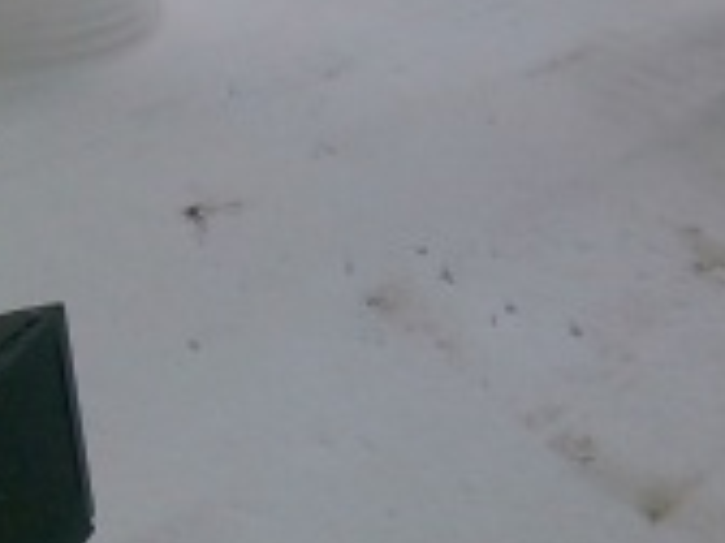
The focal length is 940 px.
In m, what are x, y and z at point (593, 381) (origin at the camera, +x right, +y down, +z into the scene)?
(0.044, 0.021, 0.176)

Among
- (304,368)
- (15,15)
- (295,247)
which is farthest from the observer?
(15,15)

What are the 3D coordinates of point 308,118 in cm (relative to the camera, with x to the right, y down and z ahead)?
(-1.3, -4.0, 25.2)

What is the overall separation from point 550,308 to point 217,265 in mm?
70

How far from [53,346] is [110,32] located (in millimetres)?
201

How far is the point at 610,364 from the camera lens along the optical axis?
0.180 meters

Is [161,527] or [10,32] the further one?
[10,32]

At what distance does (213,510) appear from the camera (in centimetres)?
15.1

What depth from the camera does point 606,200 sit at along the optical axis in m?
0.226

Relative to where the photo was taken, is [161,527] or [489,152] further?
[489,152]

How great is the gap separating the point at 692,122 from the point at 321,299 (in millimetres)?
128

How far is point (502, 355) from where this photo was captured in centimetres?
18.1

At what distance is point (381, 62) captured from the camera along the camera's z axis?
0.918 ft

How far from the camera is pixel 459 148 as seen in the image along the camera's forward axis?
24.2cm

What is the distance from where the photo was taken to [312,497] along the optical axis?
0.503ft

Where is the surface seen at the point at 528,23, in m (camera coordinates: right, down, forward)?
(0.055, -0.080, 0.306)

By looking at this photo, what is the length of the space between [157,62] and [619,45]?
0.463 ft

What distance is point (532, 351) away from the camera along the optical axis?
183 millimetres

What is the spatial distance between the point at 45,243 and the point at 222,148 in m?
0.052

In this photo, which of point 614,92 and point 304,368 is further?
point 614,92

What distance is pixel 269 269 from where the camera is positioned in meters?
0.201

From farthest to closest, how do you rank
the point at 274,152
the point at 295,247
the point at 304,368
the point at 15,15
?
1. the point at 15,15
2. the point at 274,152
3. the point at 295,247
4. the point at 304,368

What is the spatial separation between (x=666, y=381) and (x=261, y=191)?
10.3 centimetres
